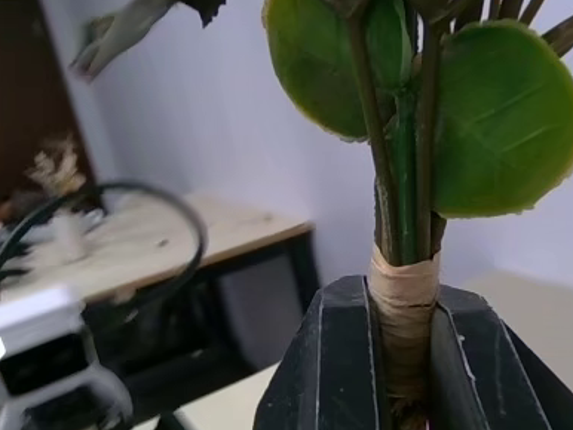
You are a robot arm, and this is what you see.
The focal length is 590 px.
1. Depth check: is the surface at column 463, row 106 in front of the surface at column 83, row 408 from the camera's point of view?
Yes
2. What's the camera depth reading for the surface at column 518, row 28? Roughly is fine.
3 inches
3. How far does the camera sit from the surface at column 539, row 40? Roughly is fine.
3 inches
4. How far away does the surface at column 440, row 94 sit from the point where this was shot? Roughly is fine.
3 inches
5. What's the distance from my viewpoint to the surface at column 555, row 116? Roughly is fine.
3 inches
